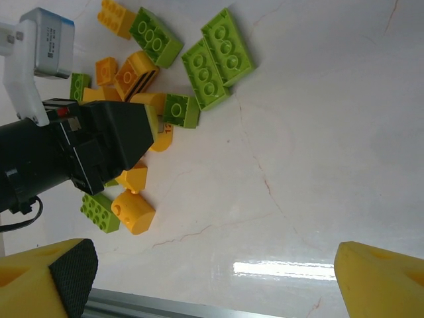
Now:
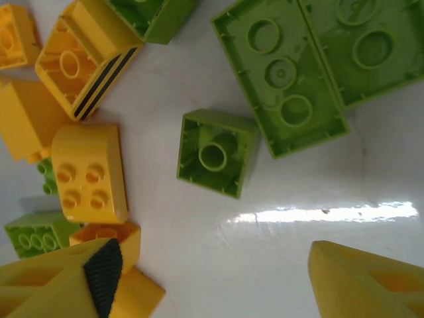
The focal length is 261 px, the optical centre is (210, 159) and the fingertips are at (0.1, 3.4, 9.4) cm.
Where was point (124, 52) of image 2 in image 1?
[149, 71]
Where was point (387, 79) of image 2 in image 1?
[236, 72]
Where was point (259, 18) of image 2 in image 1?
[197, 54]
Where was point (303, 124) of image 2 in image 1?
[211, 94]
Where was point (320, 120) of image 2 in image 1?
[217, 91]
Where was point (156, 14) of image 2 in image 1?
[160, 54]
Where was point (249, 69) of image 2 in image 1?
[193, 74]
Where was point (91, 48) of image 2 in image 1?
[136, 69]
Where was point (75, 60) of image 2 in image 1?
[129, 75]
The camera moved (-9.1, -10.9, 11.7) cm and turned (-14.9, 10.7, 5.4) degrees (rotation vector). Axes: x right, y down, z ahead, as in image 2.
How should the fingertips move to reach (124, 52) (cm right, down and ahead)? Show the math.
Same point in image 1: (149, 71)
Lens distortion: small
With the camera's turn undone = (149, 71) rotated by (14.9, -10.7, -5.4) degrees = (68, -14)
Parallax in y = -14 − 52 = -66 px
Pixels from centre = -14 − 159 = -173 px
Depth = (focal length × move down − pixels from centre × move ahead) ÷ parallax = (261 × (-10.9) − (-173) × 11.7) ÷ (-66) = (-2844.9 − (-2024.1)) ÷ (-66) = -820.8 ÷ (-66) = 12.4 cm
Right of the camera = (x − centre x) × depth ÷ focal length = (124 − 210) × 12.4 ÷ 261 = -4.1 cm
Down from the camera = (y − centre y) × depth ÷ focal length = (52 − 159) × 12.4 ÷ 261 = -5.1 cm
From the fingertips = (right, down, depth) − fingertips = (-4.1, -5.1, 12.4) − (0.1, 3.4, 9.4) = (-4.2, -8.5, 3.0) cm
If I closed now, would that point be between the fingertips? no
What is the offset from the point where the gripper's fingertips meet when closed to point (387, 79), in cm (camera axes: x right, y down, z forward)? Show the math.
Same point in image 1: (236, 72)
Lens distortion: small
With the camera's turn undone = (236, 72) rotated by (14.9, -10.7, -5.4) degrees = (174, -13)
Parallax in x = 174 − 387 = -213 px
Pixels from centre = 174 − 210 = -36 px
Depth = (focal length × move right − pixels from centre × move ahead) ÷ parallax = (261 × (-9.1) − (-36) × 11.7) ÷ (-213) = (-2375.1 − (-421.2)) ÷ (-213) = -1953.9 ÷ (-213) = 9.2 cm
Right of the camera = (x − centre x) × depth ÷ focal length = (387 − 210) × 9.2 ÷ 261 = 6.2 cm
Down from the camera = (y − centre y) × depth ÷ focal length = (79 − 159) × 9.2 ÷ 261 = -2.8 cm
From the fingertips = (right, down, depth) − fingertips = (6.2, -2.8, 9.2) − (0.1, 3.4, 9.4) = (6.1, -6.2, -0.2) cm
If I closed now, would that point be between the fingertips? no
